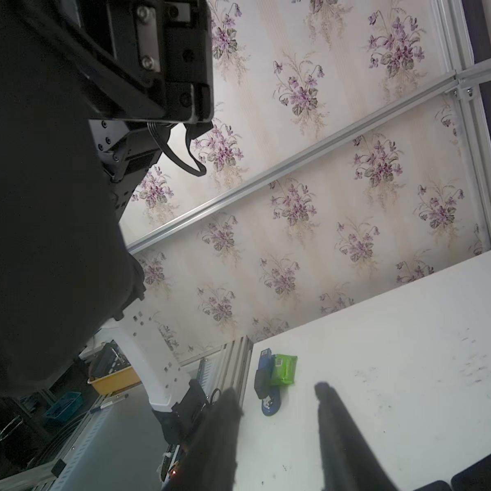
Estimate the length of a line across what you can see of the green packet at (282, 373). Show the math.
True size ≈ 6.4 cm
Edges: (281, 384), (285, 355)
Size in pixels = √((285 - 281)² + (384 - 355)²) = 29 px
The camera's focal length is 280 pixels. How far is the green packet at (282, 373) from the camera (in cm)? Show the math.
Depth = focal length × true size / size in pixels = 280 × 6.4 / 29 = 61.8 cm
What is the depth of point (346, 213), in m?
0.727
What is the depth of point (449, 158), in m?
0.666
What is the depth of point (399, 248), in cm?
74.8
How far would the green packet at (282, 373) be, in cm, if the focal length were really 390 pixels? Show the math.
Depth = focal length × true size / size in pixels = 390 × 6.4 / 29 = 86.1 cm
